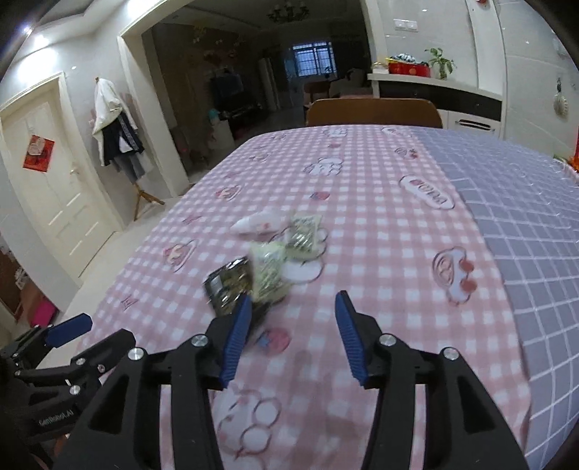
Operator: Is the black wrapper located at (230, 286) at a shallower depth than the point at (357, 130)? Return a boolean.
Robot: True
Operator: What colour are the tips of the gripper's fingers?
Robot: Blue
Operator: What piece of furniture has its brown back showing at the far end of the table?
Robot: A chair
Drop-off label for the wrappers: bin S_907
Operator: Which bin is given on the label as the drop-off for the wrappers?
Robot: The wrappers should go in bin S_907.
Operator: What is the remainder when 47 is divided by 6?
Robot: Five
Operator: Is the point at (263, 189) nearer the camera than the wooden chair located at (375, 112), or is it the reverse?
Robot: The point at (263, 189).
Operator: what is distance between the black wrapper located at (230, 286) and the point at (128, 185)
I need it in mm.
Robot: ~2668 mm.
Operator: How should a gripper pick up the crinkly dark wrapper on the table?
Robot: Pinch it gently by an edge
